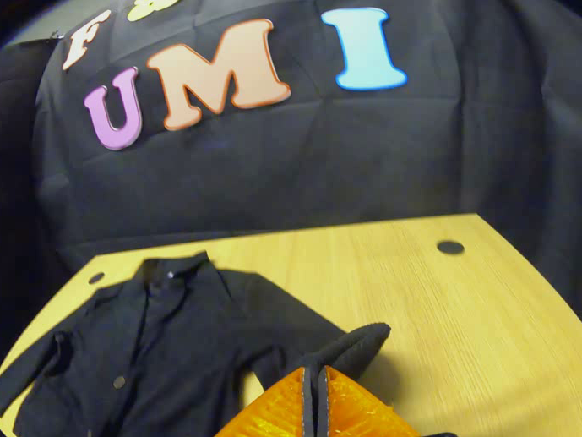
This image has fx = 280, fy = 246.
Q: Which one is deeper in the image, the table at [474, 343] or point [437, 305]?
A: Point [437, 305].
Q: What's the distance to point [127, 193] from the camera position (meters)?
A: About 0.786 m.
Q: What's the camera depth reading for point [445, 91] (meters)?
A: About 0.510 m.
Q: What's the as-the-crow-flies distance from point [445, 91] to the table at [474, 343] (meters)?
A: About 0.588 m.
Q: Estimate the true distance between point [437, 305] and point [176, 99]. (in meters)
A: About 0.789 m.
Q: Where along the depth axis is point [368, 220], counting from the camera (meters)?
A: About 0.674 m.
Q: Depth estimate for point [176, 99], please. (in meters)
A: About 0.653 m.
